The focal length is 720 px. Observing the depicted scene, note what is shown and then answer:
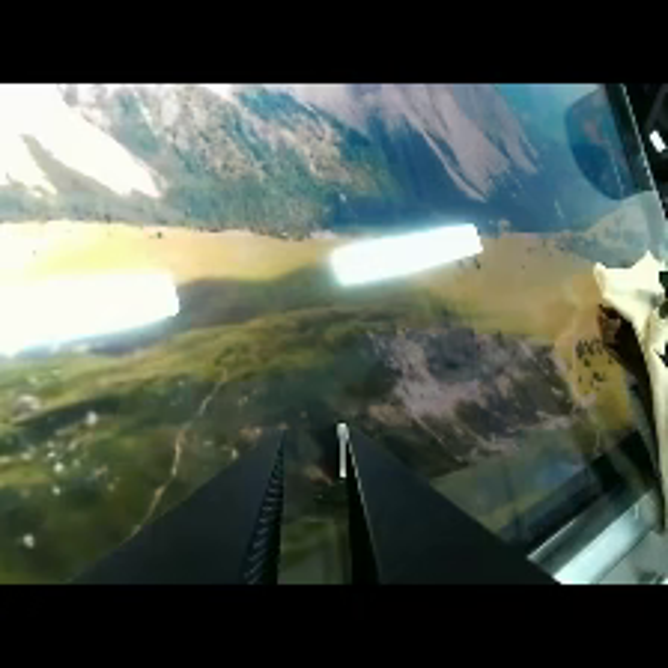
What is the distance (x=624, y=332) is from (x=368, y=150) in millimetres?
439

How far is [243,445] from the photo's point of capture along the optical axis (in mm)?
534

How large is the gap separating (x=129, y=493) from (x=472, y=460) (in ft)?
1.20

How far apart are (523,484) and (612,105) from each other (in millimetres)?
639

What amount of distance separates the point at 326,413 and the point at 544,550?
32.8cm

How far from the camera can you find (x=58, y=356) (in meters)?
0.46

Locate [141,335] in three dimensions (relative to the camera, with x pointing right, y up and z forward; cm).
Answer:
(-11.7, 0.7, 49.5)

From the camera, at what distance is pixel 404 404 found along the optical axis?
65.8 centimetres

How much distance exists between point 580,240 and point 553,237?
67mm

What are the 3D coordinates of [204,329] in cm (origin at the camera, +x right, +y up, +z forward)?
(-7.9, 1.2, 53.2)

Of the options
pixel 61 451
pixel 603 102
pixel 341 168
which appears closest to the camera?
pixel 61 451

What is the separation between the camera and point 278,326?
1.898 ft

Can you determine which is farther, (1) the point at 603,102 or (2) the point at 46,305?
(1) the point at 603,102

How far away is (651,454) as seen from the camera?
93.4 centimetres

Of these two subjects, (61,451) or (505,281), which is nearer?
(61,451)

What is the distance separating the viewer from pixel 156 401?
49.6 cm

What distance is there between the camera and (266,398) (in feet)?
1.83

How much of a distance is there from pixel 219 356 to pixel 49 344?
0.13 metres

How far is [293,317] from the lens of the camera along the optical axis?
0.59 m

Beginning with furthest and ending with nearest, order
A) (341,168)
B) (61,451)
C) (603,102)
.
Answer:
(603,102)
(341,168)
(61,451)

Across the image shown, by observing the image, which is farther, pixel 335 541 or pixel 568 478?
pixel 568 478

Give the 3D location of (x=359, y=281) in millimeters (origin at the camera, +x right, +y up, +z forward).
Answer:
(43, 58, 648)

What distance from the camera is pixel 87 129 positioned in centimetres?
49.9
